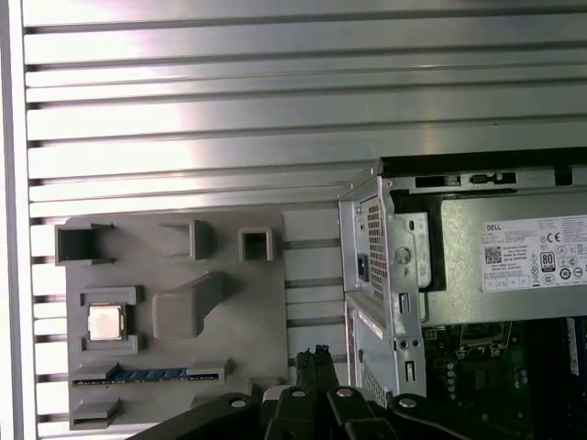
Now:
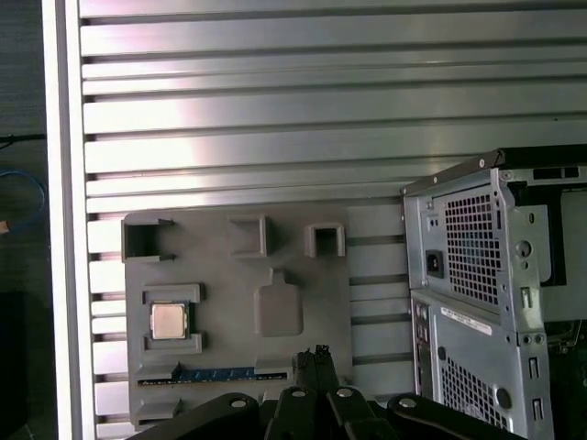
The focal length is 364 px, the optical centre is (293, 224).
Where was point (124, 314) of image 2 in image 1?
[65, 316]
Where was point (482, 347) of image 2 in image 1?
[380, 351]
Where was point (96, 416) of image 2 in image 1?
[38, 415]
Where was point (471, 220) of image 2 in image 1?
[378, 226]
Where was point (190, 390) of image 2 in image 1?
[128, 391]
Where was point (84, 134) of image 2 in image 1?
[28, 140]
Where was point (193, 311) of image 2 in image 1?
[132, 312]
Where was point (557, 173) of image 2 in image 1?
[439, 181]
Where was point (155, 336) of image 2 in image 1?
[93, 338]
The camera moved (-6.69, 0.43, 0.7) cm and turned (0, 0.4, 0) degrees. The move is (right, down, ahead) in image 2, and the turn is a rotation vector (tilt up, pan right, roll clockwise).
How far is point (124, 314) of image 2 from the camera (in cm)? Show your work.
In image 1: (65, 316)
Lens distortion: small
Without the rotation = (65, 316) rotated by (0, -0.4, 0) degrees = (61, 316)
Shift in x = 61 - 124 = -63 px
Pixels from centre = 61 - 293 = -232 px
Depth = (focal length * move right - pixels from centre * move ahead) / shift = (364 * (-6.69) - (-232) * 0.7) / (-63) = (-2435.16 - (-162.4)) / (-63) = -2272.76 / (-63) = 36.1 cm
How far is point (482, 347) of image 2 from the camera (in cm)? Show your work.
In image 1: (380, 351)
Lens distortion: small
Without the rotation = (380, 351) rotated by (0, -0.4, 0) degrees = (377, 351)
Shift in x = 377 - 482 = -105 px
Pixels from centre = 377 - 293 = 84 px
Depth = (focal length * move right - pixels from centre * move ahead) / shift = (364 * (-6.69) - 84 * 0.7) / (-105) = (-2435.16 - 58.8) / (-105) = -2493.96 / (-105) = 23.8 cm
